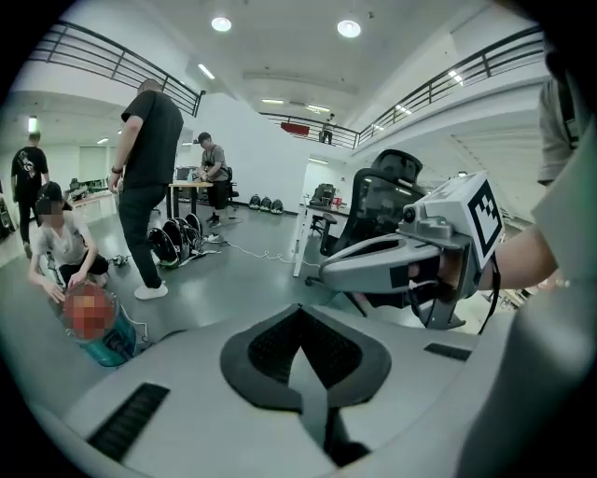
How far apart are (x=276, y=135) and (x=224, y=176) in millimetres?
2420

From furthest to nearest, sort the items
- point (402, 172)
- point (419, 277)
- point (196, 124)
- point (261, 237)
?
point (196, 124) → point (261, 237) → point (402, 172) → point (419, 277)

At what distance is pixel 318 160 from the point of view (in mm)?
5099

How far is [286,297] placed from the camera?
3.967 feet

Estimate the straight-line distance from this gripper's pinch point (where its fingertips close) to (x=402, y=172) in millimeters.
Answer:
848

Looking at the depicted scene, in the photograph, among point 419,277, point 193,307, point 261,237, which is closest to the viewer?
point 419,277

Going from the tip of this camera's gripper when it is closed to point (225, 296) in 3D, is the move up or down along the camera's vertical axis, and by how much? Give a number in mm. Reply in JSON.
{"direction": "down", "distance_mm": 452}

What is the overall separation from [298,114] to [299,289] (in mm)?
6137

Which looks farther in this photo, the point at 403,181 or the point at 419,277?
the point at 403,181

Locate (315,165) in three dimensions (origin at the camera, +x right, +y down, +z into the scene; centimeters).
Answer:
(68.1, -275.5, 516.9)

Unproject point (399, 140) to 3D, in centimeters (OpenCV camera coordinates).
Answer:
(219.4, -207.2, 232.1)

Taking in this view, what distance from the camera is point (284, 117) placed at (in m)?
4.380

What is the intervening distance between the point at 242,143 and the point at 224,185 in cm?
219.2

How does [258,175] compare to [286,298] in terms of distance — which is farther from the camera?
[258,175]

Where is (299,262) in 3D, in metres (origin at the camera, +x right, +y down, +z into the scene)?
(0.016, 0.278, 1.446)

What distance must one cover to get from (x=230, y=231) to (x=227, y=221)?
49.0 centimetres

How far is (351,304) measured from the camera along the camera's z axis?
4.087 ft

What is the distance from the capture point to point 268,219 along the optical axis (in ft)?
10.881

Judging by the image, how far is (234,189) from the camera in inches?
151.30

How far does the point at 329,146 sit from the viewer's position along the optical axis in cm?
467.8

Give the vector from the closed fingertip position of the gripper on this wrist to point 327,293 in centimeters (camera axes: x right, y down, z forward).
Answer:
(29.1, 53.0, 124.3)

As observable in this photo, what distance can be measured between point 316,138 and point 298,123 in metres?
0.898

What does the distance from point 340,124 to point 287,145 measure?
278.6cm

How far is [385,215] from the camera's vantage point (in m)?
0.749

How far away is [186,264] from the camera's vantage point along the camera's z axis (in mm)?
1244

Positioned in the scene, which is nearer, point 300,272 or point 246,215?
point 300,272

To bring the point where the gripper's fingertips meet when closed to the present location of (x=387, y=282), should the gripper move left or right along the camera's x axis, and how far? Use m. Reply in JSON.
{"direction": "right", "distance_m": 0.064}
